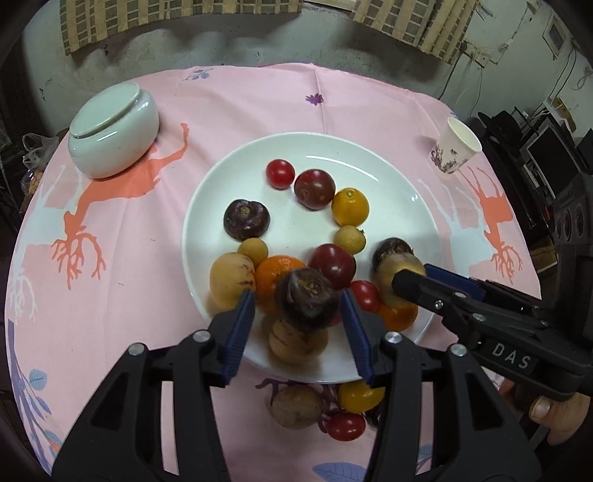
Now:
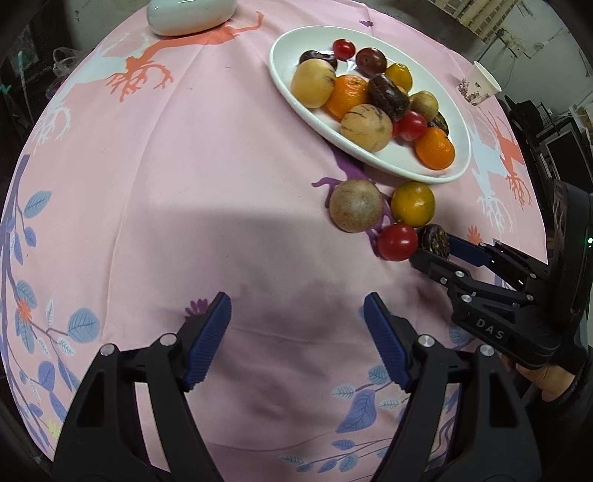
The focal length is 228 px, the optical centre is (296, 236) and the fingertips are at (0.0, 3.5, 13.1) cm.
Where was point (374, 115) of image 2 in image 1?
[298, 339]
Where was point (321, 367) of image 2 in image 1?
out of view
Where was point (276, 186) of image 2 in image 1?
[221, 394]
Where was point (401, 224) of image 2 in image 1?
[347, 415]
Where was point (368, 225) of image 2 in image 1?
[314, 421]
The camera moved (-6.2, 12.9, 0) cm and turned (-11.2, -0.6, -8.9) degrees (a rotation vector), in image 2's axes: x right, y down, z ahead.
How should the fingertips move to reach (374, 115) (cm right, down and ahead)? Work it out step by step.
Same point in image 1: (298, 339)
Lens distortion: too large to triangulate
Depth by eye ≈ 14.6 cm
Right of the camera ≈ 5.8 cm
Down from the camera ≈ -9.0 cm
Offset = (right, down, depth) - fingertips = (5.8, -9.0, 14.6) - (0.0, 3.5, 13.1) = (5.8, -12.5, 1.5) cm
Between the fingers? no
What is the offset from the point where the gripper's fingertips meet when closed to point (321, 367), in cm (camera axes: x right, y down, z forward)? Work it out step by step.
Same point in image 1: out of view, so can't triangulate
Depth by eye ≈ 14.6 cm
Right of the camera ≈ 1.9 cm
Down from the camera ≈ 9.6 cm
Offset = (right, down, depth) - fingertips = (1.9, 9.6, 14.6) - (0.0, 3.5, 13.1) = (1.9, 6.1, 1.5) cm
Between the fingers? no
